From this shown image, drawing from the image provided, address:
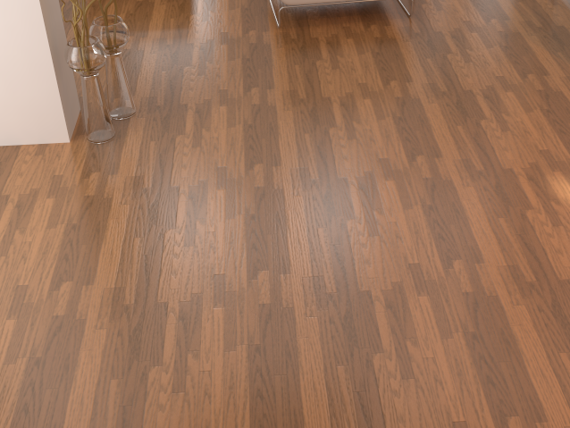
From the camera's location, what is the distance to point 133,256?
11.0 ft

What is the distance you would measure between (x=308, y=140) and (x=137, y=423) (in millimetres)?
1867

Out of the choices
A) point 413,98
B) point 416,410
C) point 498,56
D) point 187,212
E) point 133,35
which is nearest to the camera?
point 416,410

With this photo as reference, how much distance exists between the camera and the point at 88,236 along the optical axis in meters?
3.48

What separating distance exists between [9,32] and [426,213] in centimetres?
213

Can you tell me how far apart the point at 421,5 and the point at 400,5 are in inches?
5.6

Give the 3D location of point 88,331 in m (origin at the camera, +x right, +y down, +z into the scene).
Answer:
(-0.74, 0.44, 3.02)

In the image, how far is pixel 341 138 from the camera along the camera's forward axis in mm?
4065

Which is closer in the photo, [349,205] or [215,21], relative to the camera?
[349,205]

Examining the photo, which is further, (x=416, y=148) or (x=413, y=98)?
(x=413, y=98)

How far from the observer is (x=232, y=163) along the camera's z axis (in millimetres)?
3913

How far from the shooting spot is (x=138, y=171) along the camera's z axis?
388cm

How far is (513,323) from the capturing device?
9.80ft

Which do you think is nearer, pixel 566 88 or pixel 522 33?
pixel 566 88

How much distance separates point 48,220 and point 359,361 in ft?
5.24

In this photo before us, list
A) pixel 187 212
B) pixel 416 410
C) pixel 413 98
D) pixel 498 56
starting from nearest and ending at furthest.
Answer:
pixel 416 410 → pixel 187 212 → pixel 413 98 → pixel 498 56

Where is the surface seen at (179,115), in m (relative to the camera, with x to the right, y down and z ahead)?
(-0.58, -0.54, 4.30)

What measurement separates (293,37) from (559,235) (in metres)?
2.36

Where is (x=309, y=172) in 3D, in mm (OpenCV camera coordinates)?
(119, -204, 3833)

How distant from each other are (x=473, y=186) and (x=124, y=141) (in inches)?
69.9

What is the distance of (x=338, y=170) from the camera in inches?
151

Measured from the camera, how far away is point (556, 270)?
322 cm

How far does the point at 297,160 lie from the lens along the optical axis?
3.92 m
